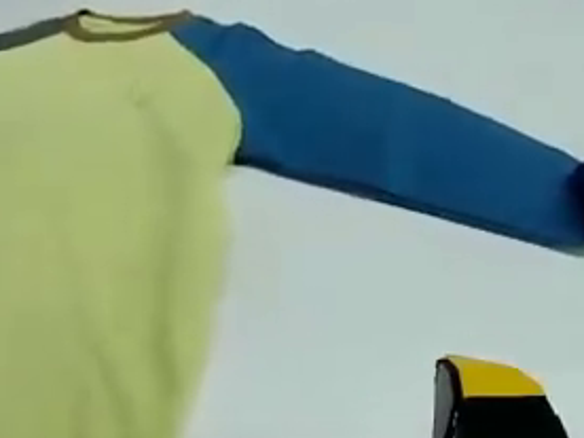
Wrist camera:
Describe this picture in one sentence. A yellow-green shirt with a blue long sleeve is laid out on a plain pale surface, with a black and yellow gripper tip at the bottom right.
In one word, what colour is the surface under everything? White
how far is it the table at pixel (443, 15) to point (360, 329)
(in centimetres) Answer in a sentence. A string stretched from the table at pixel (443, 15) to point (360, 329) would measure 38.7 cm.
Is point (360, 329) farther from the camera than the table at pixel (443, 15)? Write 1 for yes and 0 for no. 0
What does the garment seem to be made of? Soft knit fabric
